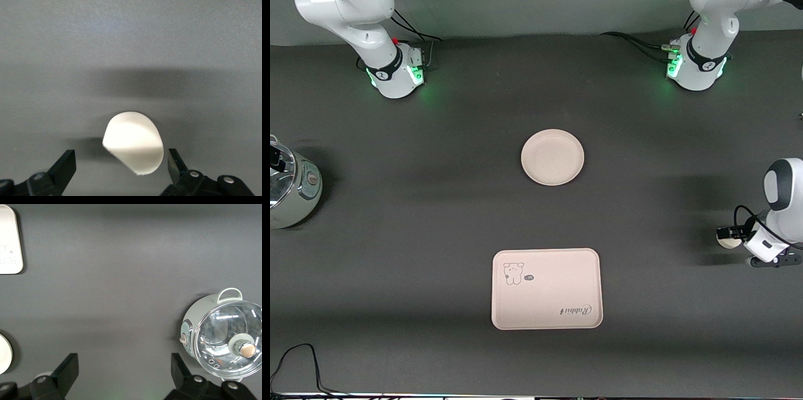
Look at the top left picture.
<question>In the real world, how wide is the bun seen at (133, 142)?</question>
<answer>about 0.065 m</answer>
